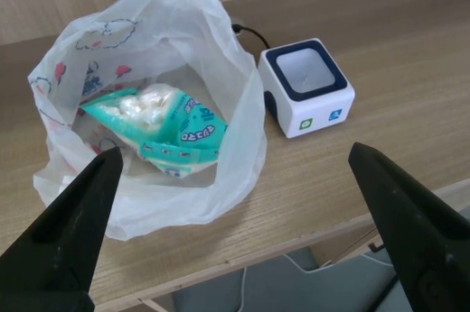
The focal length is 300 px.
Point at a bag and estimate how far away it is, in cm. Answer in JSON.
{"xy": [149, 41], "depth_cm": 42.4}
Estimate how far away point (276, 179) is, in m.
0.366
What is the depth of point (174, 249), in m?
0.320
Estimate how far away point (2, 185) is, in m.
0.358
